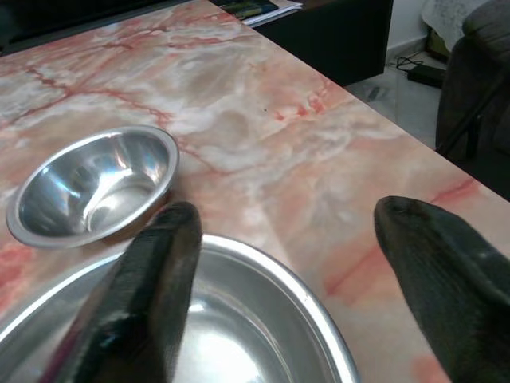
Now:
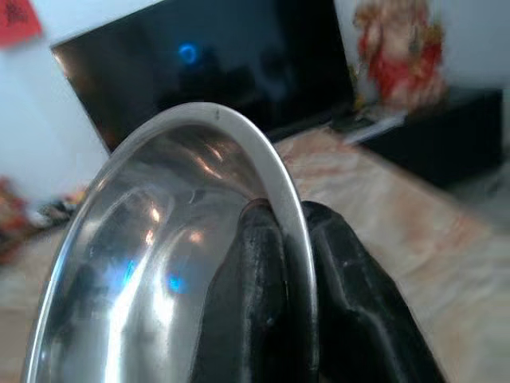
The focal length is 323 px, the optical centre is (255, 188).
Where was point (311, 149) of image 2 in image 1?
[192, 19]
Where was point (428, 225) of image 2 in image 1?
[295, 93]
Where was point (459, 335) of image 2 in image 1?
[301, 193]
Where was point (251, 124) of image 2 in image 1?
moved
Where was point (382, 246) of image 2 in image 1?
[245, 113]
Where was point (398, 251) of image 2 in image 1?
[261, 118]
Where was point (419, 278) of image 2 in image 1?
[276, 142]
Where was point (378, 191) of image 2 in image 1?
[253, 61]
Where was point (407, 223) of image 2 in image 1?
[275, 91]
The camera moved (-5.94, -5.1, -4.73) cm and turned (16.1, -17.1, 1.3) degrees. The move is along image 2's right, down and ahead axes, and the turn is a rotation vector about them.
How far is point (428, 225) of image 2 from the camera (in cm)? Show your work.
In image 1: (295, 93)
Lens distortion: small
With the camera's turn undone = (295, 93) rotated by (-16.1, 17.1, -1.3) degrees = (395, 181)
Parallax in y = 181 - 225 = -44 px
Pixels from centre = 181 - 188 = -7 px
Depth = (focal length * move down - pixels from centre * move ahead) / parallax = (323 * (-5.1) - (-7) * (-4.73)) / (-44) = (-1647.3 - 33.11) / (-44) = -1680.41 / (-44) = 38.2 cm
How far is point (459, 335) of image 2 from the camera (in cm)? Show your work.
In image 1: (301, 193)
Lens distortion: small
With the camera's turn undone = (301, 193) rotated by (-16.1, 17.1, -1.3) degrees = (414, 290)
Parallax in x = 414 - 459 = -45 px
Pixels from centre = 414 - 255 = 159 px
Depth = (focal length * move right - pixels from centre * move ahead) / parallax = (323 * (-5.94) - 159 * (-4.73)) / (-45) = (-1918.62 - (-752.07)) / (-45) = -1166.55 / (-45) = 25.9 cm
